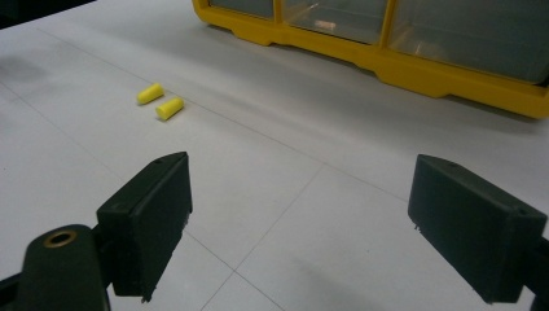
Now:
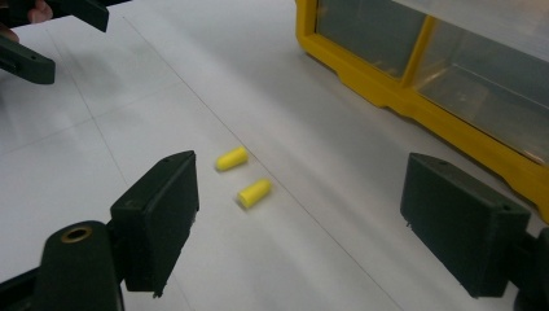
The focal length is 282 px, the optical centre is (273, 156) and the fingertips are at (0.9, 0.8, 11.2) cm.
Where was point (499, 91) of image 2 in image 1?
[344, 15]
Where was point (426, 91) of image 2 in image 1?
[294, 22]
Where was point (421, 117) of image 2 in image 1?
[294, 40]
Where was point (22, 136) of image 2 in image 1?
out of view
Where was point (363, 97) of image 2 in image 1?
[254, 42]
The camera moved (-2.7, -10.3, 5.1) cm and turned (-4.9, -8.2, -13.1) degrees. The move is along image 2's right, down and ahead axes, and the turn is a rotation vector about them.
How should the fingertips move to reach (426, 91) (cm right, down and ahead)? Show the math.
In image 1: (294, 22)
Lens distortion: small
With the camera's turn undone = (294, 22) rotated by (4.9, 8.2, 13.1) degrees = (372, 1)
Parallax in y = 1 − 91 = -90 px
Pixels from centre = 1 − 156 = -155 px
Depth = (focal length × move down − pixels from centre × move ahead) ÷ parallax = (282 × (-10.3) − (-155) × 5.1) ÷ (-90) = (-2904.6 − (-790.5)) ÷ (-90) = -2114.1 ÷ (-90) = 23.5 cm
Right of the camera = (x − centre x) × depth ÷ focal length = (426 − 273) × 23.5 ÷ 282 = 12.8 cm
Down from the camera = (y − centre y) × depth ÷ focal length = (91 − 156) × 23.5 ÷ 282 = -5.4 cm
From the fingertips = (right, down, depth) − fingertips = (12.8, -5.4, 23.5) − (0.9, 0.8, 11.2) = (11.9, -6.2, 12.3) cm
Is that point where the fingertips would close? no
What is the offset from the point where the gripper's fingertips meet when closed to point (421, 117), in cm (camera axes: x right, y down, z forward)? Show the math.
In image 1: (294, 40)
Lens distortion: small
With the camera's turn undone = (294, 40) rotated by (4.9, 8.2, 13.1) degrees = (367, 20)
Parallax in y = 20 − 117 = -97 px
Pixels from centre = 20 − 156 = -136 px
Depth = (focal length × move down − pixels from centre × move ahead) ÷ parallax = (282 × (-10.3) − (-136) × 5.1) ÷ (-97) = (-2904.6 − (-693.6)) ÷ (-97) = -2211 ÷ (-97) = 22.8 cm
Right of the camera = (x − centre x) × depth ÷ focal length = (421 − 273) × 22.8 ÷ 282 = 12.0 cm
Down from the camera = (y − centre y) × depth ÷ focal length = (117 − 156) × 22.8 ÷ 282 = -3.2 cm
From the fingertips = (right, down, depth) − fingertips = (12.0, -3.2, 22.8) − (0.9, 0.8, 11.2) = (11.1, -4.0, 11.6) cm
Is that point where the fingertips would close? no
